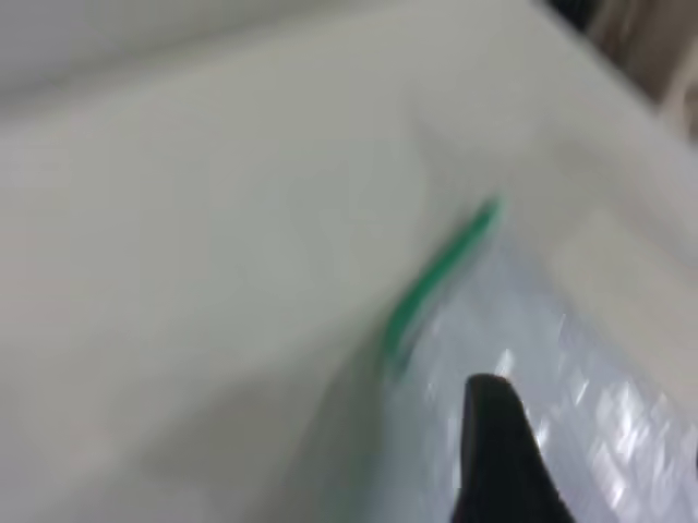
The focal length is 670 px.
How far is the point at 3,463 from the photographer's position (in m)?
0.20

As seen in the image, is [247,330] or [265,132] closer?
[247,330]

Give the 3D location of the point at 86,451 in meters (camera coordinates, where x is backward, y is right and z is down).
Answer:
(-0.217, -0.087, 0.059)

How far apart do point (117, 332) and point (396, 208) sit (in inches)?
7.14

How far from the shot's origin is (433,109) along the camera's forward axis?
45.0 centimetres

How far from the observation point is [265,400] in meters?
0.26

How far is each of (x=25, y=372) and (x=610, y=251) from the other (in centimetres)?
32.7

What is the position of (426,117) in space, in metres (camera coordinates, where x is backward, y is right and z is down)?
(-0.442, 0.047, -0.101)

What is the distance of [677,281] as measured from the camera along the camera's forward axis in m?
0.41

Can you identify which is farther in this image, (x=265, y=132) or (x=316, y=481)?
(x=265, y=132)

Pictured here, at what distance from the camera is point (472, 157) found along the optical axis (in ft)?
1.43

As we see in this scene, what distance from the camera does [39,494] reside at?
0.663ft

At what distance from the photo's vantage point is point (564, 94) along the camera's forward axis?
1.580 feet

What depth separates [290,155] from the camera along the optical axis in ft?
1.19

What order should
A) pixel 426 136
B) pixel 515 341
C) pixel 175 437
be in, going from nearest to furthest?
pixel 175 437, pixel 515 341, pixel 426 136

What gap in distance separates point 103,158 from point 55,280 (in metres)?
0.07

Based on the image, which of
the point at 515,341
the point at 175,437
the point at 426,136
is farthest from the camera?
the point at 426,136

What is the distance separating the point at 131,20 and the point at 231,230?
14.3 centimetres

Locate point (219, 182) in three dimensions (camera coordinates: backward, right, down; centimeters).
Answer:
(-32.1, -6.6, -4.2)

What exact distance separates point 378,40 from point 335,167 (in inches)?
5.77

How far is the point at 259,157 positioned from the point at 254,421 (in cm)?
14.8

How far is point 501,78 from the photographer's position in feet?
1.63

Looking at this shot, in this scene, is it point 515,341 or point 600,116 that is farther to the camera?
point 600,116
